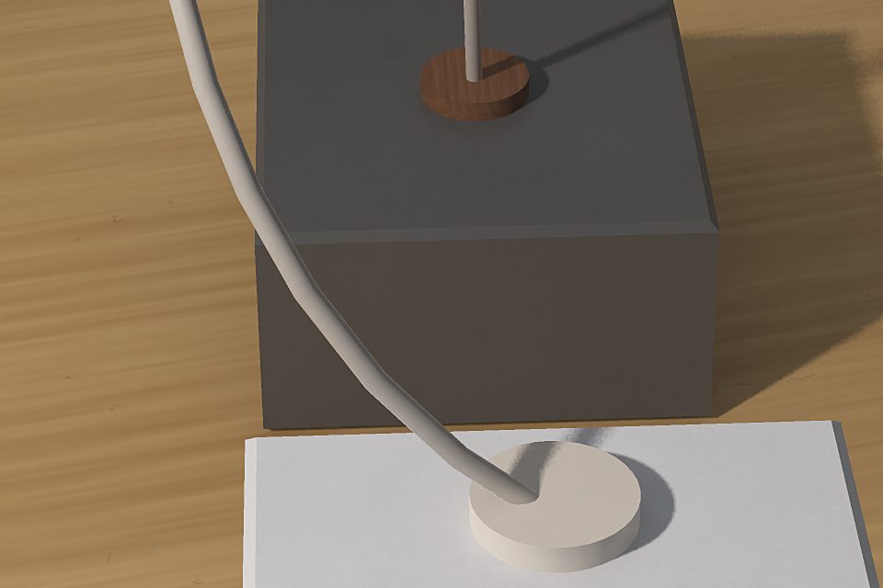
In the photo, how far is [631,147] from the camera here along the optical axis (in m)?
0.73

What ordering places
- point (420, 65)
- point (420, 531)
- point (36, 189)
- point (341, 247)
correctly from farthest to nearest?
point (36, 189)
point (420, 65)
point (341, 247)
point (420, 531)

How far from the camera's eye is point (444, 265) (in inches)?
28.02

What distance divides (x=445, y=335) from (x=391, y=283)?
0.02 m

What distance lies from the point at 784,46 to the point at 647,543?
0.41m

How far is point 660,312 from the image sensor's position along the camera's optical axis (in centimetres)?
72.2

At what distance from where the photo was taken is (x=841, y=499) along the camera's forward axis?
0.50m

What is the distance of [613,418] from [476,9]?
0.10 meters

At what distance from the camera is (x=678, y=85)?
0.76 meters

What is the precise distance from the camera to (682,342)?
72.7 cm

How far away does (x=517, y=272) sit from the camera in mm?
714

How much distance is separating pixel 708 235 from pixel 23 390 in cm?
16.8

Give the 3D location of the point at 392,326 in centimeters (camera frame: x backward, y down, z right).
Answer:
(-72.1, 0.7, -1.1)

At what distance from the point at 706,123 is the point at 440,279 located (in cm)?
15.7

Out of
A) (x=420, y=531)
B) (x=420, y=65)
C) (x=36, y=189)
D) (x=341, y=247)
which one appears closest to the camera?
(x=420, y=531)

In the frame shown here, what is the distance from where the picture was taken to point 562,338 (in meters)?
0.72

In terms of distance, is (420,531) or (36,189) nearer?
(420,531)

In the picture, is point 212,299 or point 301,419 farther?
point 212,299

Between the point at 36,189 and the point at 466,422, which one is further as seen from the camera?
the point at 36,189

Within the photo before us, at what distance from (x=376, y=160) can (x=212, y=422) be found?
0.07 meters

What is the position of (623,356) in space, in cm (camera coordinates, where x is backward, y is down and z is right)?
(-72.8, 1.4, 4.2)

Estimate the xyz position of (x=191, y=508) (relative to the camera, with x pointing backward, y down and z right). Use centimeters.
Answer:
(-71.5, 4.8, -5.6)

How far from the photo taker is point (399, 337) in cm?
72.3
